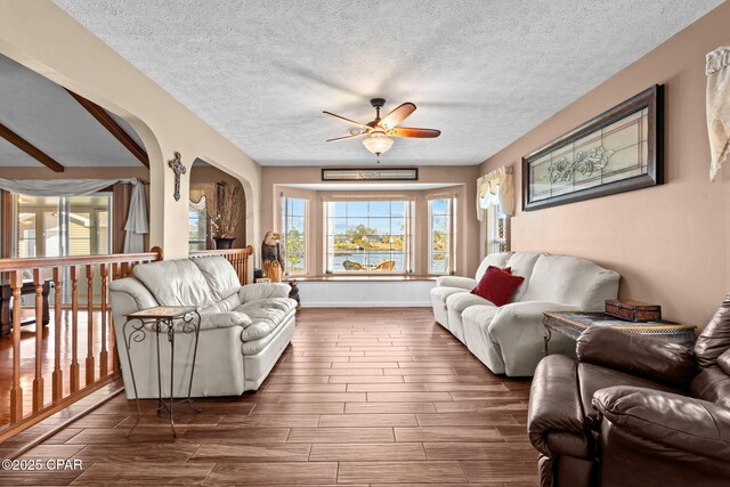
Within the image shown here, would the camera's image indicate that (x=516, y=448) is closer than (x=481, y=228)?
Yes

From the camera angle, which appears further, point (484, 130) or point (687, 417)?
point (484, 130)

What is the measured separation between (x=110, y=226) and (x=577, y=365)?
7.37m

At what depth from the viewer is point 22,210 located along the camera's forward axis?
700cm

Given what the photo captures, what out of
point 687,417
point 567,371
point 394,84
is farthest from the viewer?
point 394,84

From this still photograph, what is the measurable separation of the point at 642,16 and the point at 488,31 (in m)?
0.88

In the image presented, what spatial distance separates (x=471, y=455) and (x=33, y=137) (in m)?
7.32

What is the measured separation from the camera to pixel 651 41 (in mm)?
2723

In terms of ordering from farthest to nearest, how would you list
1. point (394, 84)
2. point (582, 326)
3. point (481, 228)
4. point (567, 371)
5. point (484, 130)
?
point (481, 228) → point (484, 130) → point (394, 84) → point (582, 326) → point (567, 371)

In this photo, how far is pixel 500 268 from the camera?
15.9ft

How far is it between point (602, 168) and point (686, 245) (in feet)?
3.53

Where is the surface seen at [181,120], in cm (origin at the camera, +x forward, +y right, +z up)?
(395, -179, 120)

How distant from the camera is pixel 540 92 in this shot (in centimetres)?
364

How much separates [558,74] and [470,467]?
2941 millimetres

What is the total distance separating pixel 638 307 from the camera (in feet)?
8.81

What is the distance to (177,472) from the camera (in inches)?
81.3

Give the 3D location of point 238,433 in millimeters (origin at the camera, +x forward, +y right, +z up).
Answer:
(2477, -772, -1166)

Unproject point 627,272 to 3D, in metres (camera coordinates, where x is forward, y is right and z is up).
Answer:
(3.13, 2.04, -0.22)

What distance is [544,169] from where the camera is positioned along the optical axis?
452 cm

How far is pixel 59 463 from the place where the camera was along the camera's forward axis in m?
2.14

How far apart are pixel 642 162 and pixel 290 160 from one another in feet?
15.8

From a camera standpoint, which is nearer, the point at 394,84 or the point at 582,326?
the point at 582,326

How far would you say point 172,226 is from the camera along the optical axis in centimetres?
381
